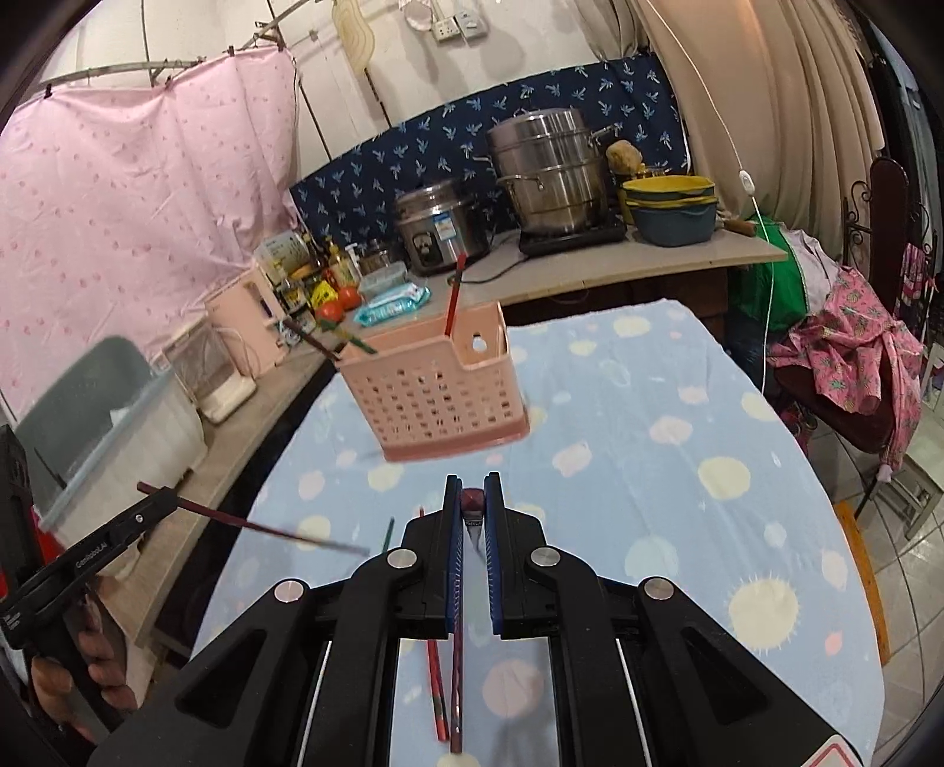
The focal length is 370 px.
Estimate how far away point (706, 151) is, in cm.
75.9
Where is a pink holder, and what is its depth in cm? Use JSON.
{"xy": [434, 395], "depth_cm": 38.9}
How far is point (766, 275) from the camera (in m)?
0.655
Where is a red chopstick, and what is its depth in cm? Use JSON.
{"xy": [437, 688], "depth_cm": 21.2}
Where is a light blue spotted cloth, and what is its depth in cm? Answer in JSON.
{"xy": [654, 462], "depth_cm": 32.3}
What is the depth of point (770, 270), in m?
0.635
